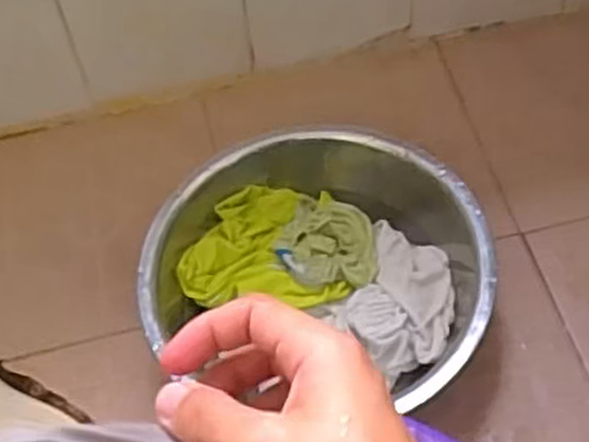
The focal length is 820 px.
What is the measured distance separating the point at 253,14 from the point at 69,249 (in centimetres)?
34.3

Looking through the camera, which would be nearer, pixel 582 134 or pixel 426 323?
pixel 426 323

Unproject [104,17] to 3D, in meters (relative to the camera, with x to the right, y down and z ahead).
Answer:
(-0.212, -0.226, 0.914)

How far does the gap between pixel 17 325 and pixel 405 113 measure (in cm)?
50.2

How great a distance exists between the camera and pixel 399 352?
744 millimetres

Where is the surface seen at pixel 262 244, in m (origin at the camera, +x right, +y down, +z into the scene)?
(-0.033, 0.025, 0.852)

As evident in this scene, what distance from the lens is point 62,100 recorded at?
995mm

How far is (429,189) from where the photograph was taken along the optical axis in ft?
2.890

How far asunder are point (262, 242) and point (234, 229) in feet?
0.109

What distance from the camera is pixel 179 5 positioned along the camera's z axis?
0.925 meters

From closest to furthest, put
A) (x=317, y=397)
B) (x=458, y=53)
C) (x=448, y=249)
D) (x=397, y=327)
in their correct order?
(x=317, y=397) < (x=397, y=327) < (x=448, y=249) < (x=458, y=53)

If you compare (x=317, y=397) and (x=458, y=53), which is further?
(x=458, y=53)

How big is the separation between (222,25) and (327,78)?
0.145 metres

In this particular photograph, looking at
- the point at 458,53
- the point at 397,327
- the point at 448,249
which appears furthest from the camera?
the point at 458,53

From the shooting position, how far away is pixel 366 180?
2.937 ft

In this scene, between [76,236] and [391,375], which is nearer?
[391,375]

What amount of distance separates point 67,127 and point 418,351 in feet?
1.743

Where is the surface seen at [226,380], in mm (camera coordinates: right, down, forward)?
(-29, 68, 354)

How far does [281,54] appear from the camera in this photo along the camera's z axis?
1.007 metres

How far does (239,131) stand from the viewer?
99.4cm

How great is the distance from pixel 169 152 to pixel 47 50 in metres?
0.180

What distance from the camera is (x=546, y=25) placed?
1040 mm

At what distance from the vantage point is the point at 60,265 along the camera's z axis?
3.000 ft
